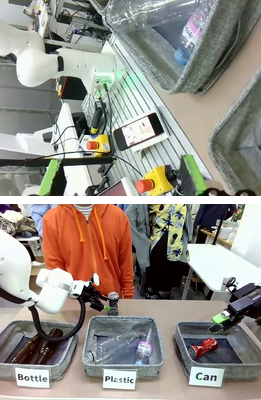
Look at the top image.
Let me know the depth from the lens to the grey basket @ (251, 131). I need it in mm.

274mm

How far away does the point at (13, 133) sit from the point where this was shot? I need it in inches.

131.4in

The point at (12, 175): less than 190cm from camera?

no

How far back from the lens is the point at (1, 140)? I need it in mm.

843mm

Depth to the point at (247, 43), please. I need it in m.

0.304m

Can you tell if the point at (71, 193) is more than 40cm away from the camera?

yes

